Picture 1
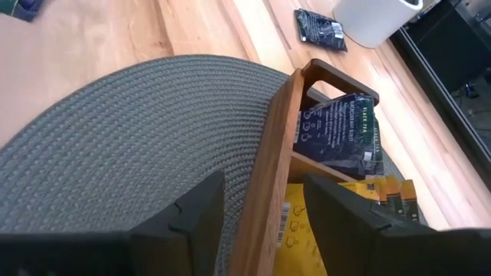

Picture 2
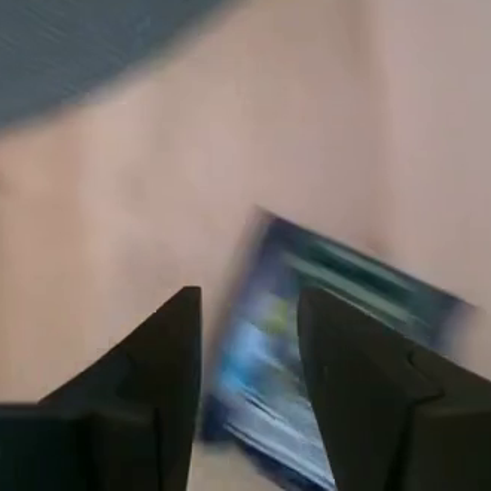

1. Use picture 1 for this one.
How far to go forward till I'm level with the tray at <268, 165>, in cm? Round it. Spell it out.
Six centimetres
